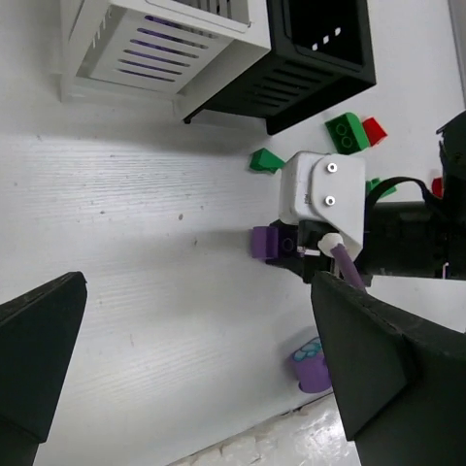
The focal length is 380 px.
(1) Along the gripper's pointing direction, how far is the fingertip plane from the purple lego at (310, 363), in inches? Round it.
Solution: 2
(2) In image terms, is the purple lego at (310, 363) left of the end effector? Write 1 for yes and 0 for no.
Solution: 0
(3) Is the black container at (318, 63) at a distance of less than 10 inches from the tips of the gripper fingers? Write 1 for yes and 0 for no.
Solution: 1
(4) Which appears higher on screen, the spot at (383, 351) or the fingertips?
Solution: the fingertips
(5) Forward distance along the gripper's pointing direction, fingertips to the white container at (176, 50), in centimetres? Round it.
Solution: 18
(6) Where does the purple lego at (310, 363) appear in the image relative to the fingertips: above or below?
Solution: below
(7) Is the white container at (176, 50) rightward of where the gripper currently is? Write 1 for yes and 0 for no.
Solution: 0
